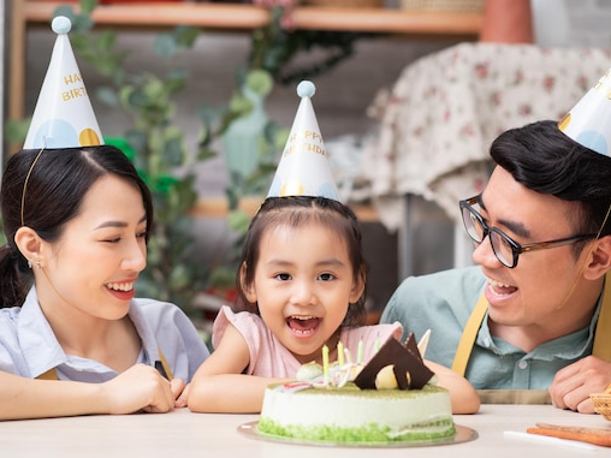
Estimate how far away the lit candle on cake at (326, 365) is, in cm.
150.0
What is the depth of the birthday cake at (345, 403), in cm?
145.2
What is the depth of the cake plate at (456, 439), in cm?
145.7
